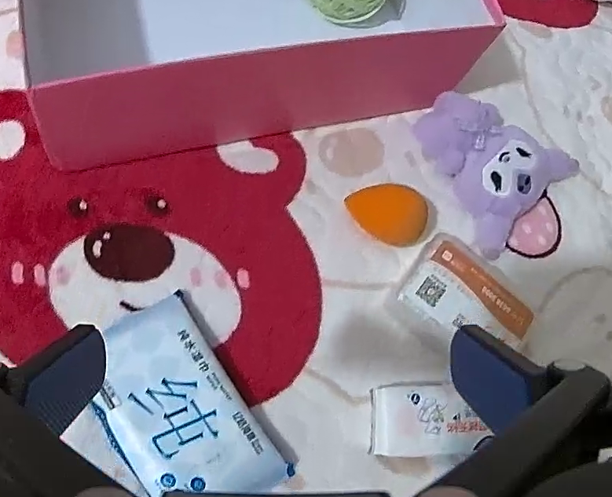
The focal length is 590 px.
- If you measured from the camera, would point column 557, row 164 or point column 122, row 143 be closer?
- Point column 122, row 143
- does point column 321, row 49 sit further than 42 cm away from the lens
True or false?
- False
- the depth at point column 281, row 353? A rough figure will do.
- 35 cm
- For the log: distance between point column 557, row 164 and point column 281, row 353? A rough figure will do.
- 24 cm
